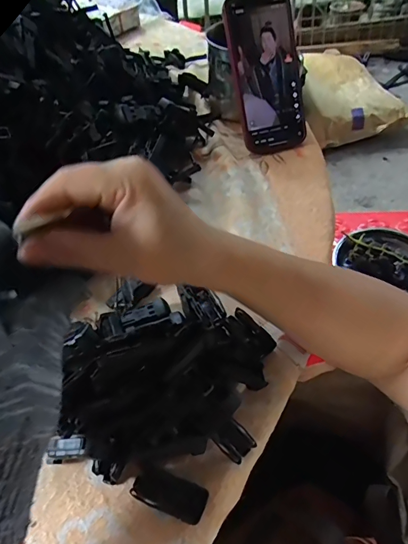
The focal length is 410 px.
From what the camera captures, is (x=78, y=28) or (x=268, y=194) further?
(x=78, y=28)

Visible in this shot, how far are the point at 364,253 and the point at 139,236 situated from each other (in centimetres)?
63.8

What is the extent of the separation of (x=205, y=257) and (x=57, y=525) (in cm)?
19.0

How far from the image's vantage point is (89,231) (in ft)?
0.743

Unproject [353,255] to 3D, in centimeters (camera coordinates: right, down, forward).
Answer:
(28.3, -3.1, 77.6)

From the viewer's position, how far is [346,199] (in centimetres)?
169.5

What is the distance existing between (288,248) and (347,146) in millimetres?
1692

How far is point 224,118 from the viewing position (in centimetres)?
55.6

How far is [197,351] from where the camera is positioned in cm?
26.5

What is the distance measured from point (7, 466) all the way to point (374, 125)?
6.703 feet

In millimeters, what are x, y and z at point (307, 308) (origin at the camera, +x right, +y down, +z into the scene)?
(71, 25, 280)

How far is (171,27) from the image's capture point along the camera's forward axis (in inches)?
30.31

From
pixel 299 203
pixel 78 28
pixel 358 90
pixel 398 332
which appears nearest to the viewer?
pixel 398 332

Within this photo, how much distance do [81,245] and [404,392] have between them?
0.857 feet

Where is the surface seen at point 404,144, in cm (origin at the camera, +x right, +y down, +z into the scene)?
(97.3, -61.5, 200.9)

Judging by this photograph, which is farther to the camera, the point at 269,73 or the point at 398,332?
the point at 269,73

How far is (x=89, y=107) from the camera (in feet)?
1.371

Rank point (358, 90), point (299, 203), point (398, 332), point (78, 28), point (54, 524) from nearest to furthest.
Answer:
point (54, 524)
point (398, 332)
point (299, 203)
point (78, 28)
point (358, 90)

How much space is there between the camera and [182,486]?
249 millimetres

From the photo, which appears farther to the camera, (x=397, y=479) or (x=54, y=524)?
(x=397, y=479)

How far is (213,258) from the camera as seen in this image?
0.813ft

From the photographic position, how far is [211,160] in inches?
19.10

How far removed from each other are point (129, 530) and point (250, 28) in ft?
1.598
